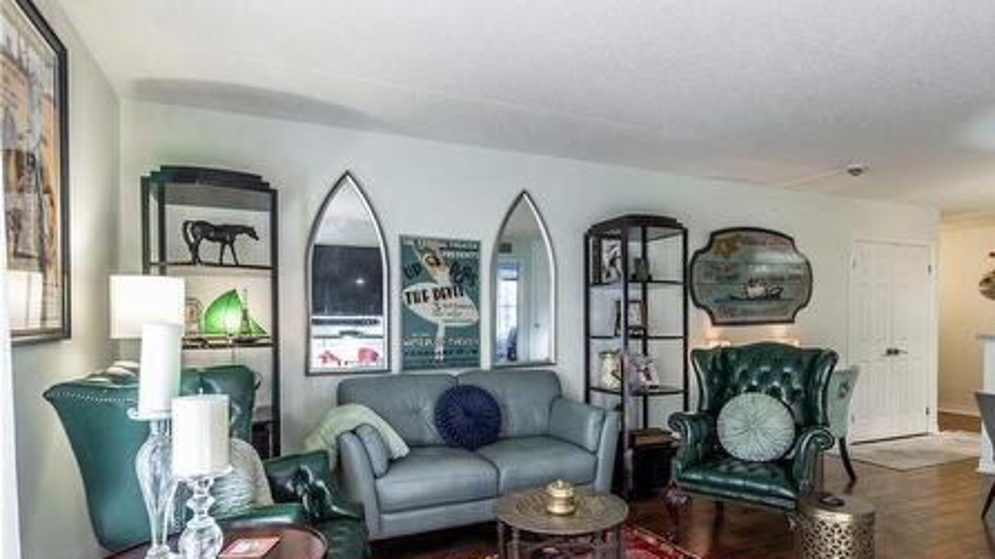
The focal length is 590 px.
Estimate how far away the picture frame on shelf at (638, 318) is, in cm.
439.6
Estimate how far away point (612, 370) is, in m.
4.244
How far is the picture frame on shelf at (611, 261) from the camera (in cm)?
440.6
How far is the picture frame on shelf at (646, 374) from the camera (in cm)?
420.7
